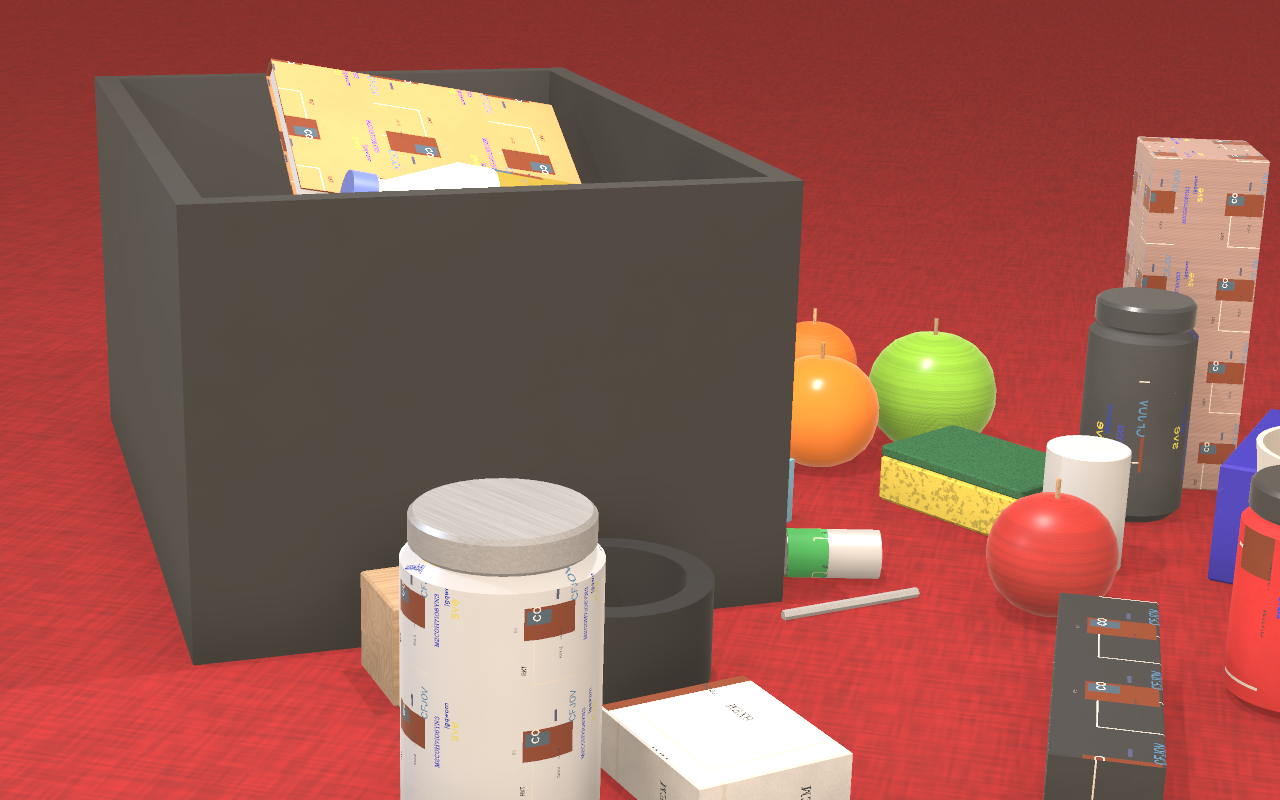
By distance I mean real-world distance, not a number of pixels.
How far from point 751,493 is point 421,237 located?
0.721 feet

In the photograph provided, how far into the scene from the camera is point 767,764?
0.833 metres

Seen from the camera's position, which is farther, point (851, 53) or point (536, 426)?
point (851, 53)

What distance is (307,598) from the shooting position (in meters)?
0.986

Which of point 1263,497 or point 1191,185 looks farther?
point 1191,185

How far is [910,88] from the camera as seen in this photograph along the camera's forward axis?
287.5cm

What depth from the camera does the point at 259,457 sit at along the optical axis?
3.146 ft

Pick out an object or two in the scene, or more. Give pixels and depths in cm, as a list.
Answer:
- jar (1143, 390): 117.5 cm
- box (1206, 264): 122.3 cm

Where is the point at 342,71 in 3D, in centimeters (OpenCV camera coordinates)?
(-17.6, -19.5, 123.4)

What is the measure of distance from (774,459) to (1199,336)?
331 mm

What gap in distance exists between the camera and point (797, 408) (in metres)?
1.251

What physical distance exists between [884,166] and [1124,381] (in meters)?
1.140

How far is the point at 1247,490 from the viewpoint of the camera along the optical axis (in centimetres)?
109.6

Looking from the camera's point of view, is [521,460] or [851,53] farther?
[851,53]

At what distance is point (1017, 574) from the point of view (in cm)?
104.0

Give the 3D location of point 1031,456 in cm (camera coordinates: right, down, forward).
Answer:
(22.8, 3.3, 120.8)

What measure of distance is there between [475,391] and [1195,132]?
5.892 feet

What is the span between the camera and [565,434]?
39.62 inches
